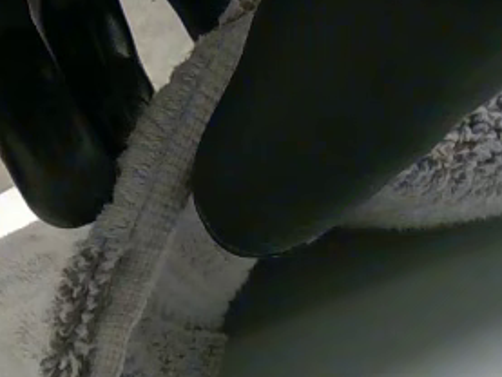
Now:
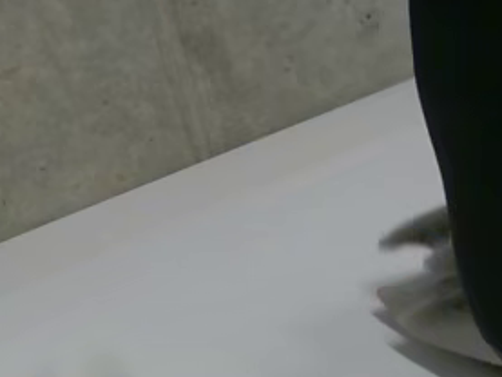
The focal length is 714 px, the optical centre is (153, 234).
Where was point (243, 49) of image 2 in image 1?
out of view
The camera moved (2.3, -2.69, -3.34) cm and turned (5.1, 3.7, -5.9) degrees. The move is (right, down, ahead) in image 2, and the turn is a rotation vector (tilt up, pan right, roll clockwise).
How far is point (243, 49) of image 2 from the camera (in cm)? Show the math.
Same point in image 1: out of view, so can't triangulate
Estimated depth ≈ 69.9 cm
